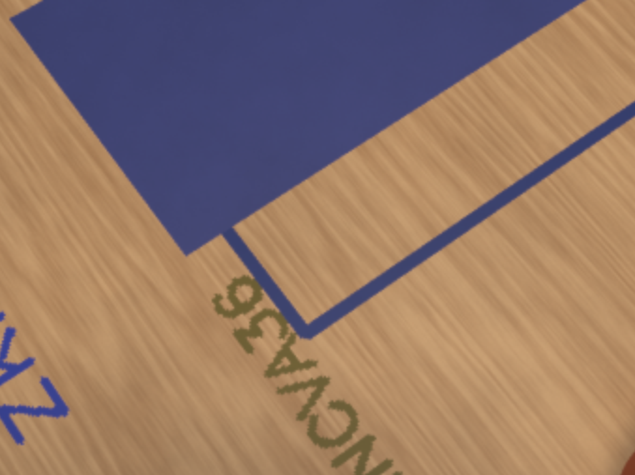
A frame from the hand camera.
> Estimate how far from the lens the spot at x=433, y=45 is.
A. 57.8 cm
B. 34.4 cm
B.
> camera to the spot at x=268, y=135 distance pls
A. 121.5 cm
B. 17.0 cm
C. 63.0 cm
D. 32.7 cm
D.
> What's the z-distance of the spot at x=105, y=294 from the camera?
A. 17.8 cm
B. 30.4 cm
B.
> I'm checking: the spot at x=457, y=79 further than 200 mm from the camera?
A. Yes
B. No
A.
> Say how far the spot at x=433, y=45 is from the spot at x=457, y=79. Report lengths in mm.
13 mm
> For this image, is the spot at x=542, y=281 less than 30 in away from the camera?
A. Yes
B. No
A.
